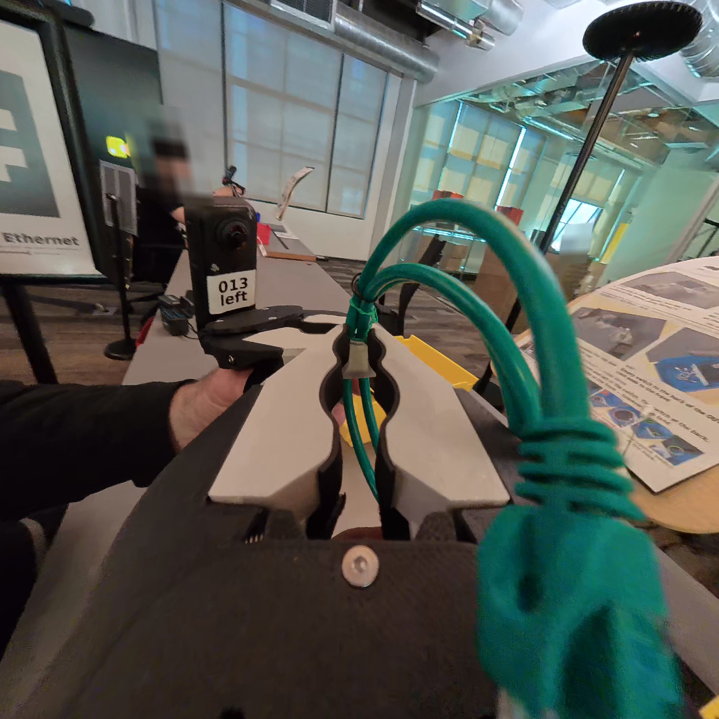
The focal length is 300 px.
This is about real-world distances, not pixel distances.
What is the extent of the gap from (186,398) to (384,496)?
0.226 m

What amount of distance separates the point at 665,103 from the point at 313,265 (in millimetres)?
3641

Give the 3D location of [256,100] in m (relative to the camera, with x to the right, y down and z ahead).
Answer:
(-1.394, -3.513, 4.092)

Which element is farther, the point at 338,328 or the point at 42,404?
the point at 42,404

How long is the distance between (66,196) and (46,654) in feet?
1.688

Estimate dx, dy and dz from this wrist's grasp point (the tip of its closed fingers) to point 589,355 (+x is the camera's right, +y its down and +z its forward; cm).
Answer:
(33.5, 1.0, 28.7)

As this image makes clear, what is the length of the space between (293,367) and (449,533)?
0.223ft

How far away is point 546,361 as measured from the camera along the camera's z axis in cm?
6.1

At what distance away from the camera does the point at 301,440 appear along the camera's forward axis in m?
0.076

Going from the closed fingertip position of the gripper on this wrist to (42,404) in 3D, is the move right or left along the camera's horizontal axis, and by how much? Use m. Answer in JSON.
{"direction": "left", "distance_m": 0.282}

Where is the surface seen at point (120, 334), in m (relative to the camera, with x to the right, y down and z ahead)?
(-1.663, -0.176, 2.095)

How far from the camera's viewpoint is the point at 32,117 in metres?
0.368

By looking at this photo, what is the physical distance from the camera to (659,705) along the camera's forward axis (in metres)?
0.039

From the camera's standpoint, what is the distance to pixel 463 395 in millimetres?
92

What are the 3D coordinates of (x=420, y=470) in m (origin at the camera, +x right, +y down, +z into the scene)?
(0.014, 0.026, 0.069)

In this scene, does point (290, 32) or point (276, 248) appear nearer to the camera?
point (276, 248)

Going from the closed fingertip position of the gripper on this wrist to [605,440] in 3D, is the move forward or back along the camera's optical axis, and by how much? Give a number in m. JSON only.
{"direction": "back", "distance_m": 0.098}

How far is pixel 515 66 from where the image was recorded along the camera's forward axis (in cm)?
302.0

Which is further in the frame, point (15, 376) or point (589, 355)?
point (15, 376)

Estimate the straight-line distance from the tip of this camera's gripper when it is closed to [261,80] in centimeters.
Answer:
549.2

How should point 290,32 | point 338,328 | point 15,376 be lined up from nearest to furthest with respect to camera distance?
point 338,328, point 15,376, point 290,32

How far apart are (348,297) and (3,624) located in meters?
1.301

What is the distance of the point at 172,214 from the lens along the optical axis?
71.54 inches

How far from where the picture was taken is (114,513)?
35.7cm

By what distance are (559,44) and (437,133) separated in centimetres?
246.4

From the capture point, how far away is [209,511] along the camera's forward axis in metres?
0.061

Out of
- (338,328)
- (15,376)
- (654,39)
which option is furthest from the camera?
(15,376)
